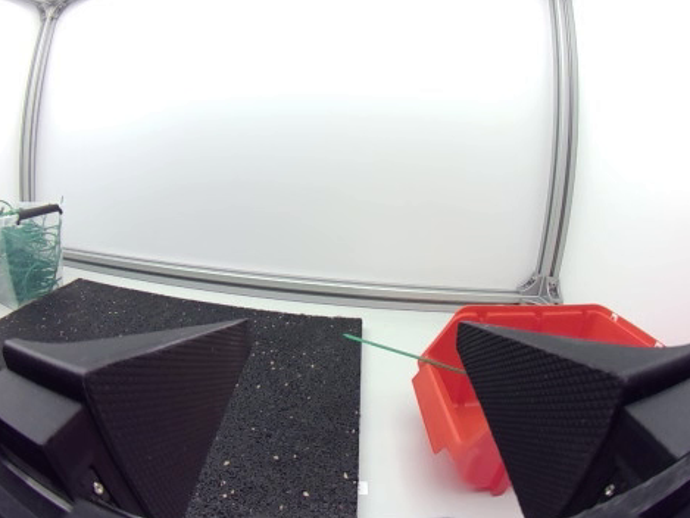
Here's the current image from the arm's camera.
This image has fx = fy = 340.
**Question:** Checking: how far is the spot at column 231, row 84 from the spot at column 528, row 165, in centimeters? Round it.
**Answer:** about 60 centimeters

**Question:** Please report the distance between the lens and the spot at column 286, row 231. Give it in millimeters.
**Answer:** about 633 millimeters

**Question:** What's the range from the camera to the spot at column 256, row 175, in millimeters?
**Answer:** about 608 millimeters

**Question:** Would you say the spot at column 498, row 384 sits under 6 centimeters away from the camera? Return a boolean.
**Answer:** false

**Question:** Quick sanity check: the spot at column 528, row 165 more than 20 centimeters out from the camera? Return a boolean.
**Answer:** true

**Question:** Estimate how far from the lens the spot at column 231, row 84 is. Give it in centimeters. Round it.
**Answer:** about 56 centimeters

